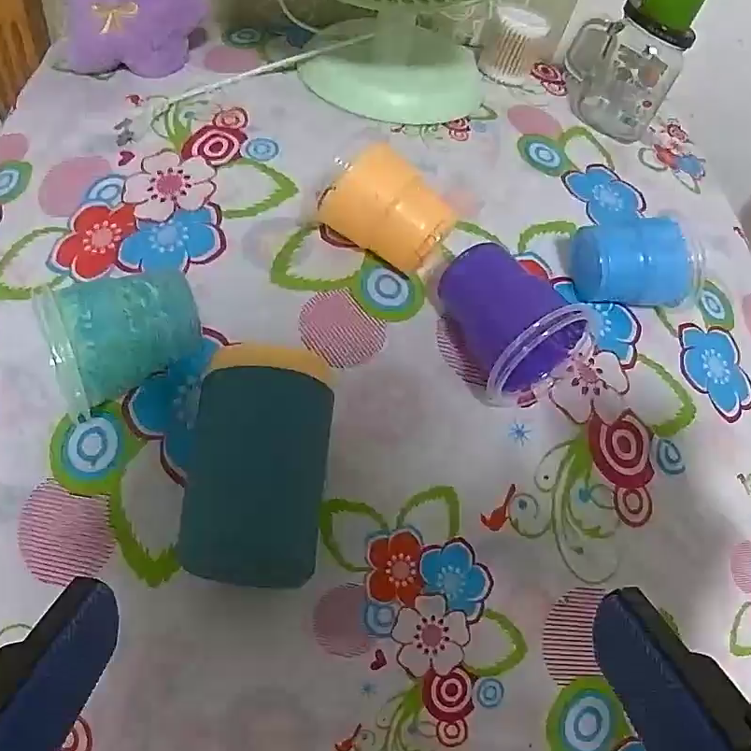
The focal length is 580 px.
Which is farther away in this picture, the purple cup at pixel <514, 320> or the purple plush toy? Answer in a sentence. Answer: Measured from the camera, the farther of the purple cup at pixel <514, 320> and the purple plush toy is the purple plush toy.
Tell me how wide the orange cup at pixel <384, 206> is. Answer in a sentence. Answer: The orange cup at pixel <384, 206> is roughly 2.8 in across.
